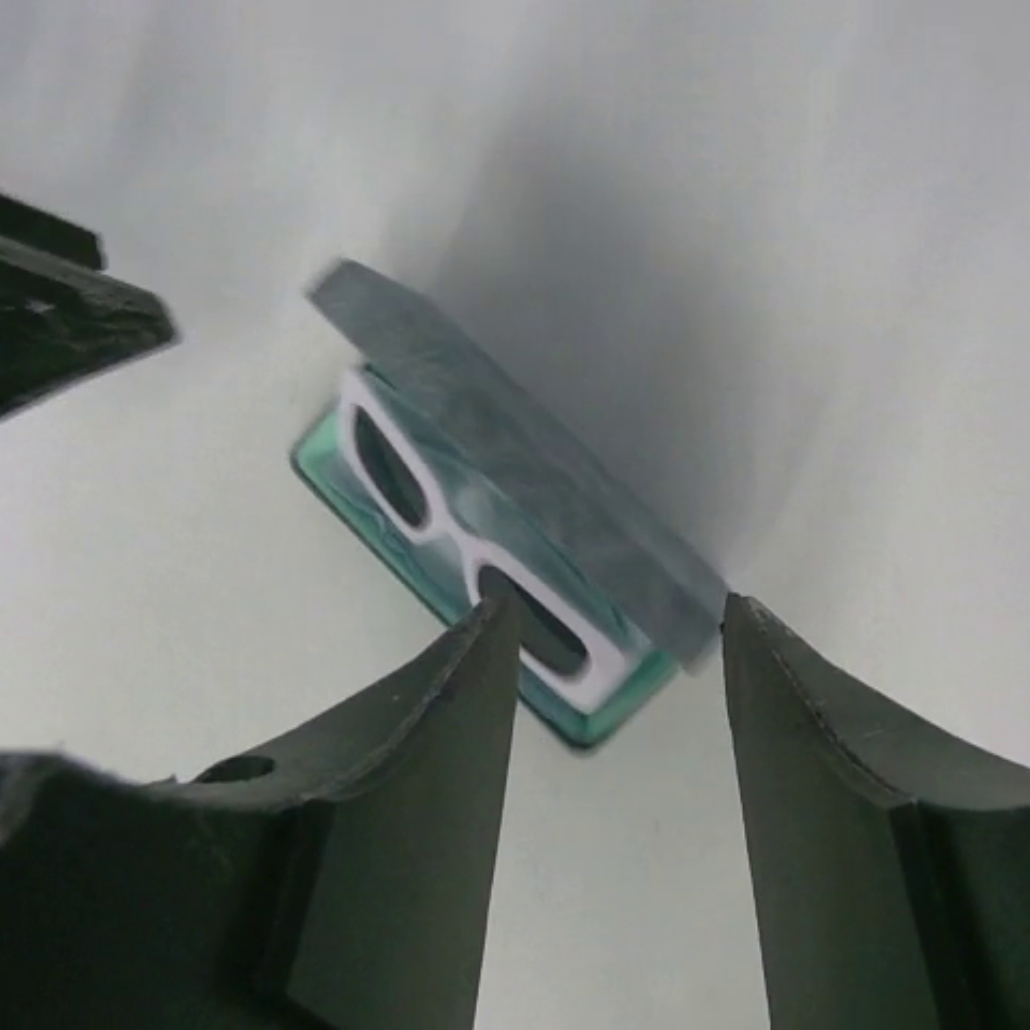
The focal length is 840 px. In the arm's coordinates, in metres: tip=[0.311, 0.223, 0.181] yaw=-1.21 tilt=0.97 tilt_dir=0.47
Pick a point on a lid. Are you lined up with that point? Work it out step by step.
Lid: pixel (541, 475)
Spot straight below the gripper: (671, 605)
Gap right in the picture ≈ -0.035 m
Gap up in the picture ≈ 0.036 m
Picture right, in the arm's axes = (cos(yaw), sin(yaw)) = (cos(-1.21), sin(-1.21)) = (0.353, -0.936)
Picture up, in the arm's axes = (-sin(yaw), cos(yaw)) = (0.936, 0.353)
Move = gap right × picture right + gap up × picture up = -0.035 × (0.353, -0.936) + 0.036 × (0.936, 0.353) = (0.021, 0.045) m
New position = tip + move = (0.311, 0.223) + (0.021, 0.045) = (0.332, 0.268) m
Distance to move = √(0.021² + 0.045²) = 0.050 m
Lined up (within 0.02 m)? 0.050 ≥ 0.02, so no
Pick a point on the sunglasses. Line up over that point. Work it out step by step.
Sunglasses: pixel (468, 548)
Spot straight below the gripper: (671, 605)
Gap right in the picture ≈ -0.072 m
Gap up in the picture ≈ 0.018 m
Picture right, in the arm's axes = (cos(yaw), sin(yaw)) = (cos(-1.21), sin(-1.21)) = (0.353, -0.936)
Picture up, in the arm's axes = (-sin(yaw), cos(yaw)) = (0.936, 0.353)
Move = gap right × picture right + gap up × picture up = -0.072 × (0.353, -0.936) + 0.018 × (0.936, 0.353) = (-0.009, 0.074) m
New position = tip + move = (0.311, 0.223) + (-0.009, 0.074) = (0.302, 0.297) m
Distance to move = √((-0.009)² + 0.074²) = 0.075 m
Lined up before moving (within 0.02 m)? 0.075 ≥ 0.02, so no
